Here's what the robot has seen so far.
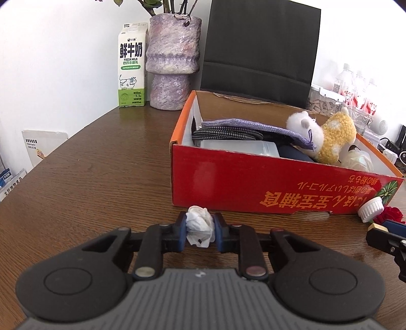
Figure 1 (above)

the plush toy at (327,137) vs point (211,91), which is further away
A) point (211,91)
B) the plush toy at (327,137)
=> A
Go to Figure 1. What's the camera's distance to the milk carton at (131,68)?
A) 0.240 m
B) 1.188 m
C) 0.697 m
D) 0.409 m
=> D
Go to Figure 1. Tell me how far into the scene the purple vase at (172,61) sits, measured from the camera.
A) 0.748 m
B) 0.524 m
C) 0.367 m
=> C
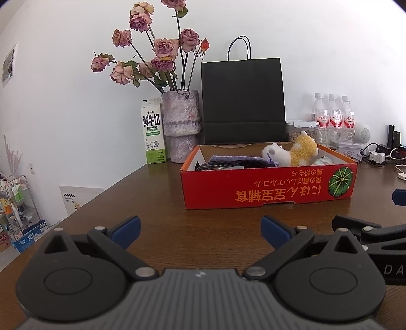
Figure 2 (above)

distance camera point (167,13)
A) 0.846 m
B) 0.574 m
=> B
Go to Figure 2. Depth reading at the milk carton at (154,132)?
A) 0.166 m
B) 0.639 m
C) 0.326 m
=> B
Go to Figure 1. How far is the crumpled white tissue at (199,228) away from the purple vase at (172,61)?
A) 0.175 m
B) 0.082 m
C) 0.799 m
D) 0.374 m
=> D
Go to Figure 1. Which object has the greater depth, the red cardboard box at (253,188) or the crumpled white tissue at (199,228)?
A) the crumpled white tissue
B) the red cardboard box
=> B
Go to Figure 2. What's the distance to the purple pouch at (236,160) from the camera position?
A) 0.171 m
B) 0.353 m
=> B
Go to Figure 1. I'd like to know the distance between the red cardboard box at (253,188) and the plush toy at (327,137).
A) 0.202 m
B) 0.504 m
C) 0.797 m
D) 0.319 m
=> A
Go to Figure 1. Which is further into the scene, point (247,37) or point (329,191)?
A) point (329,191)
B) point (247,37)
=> B
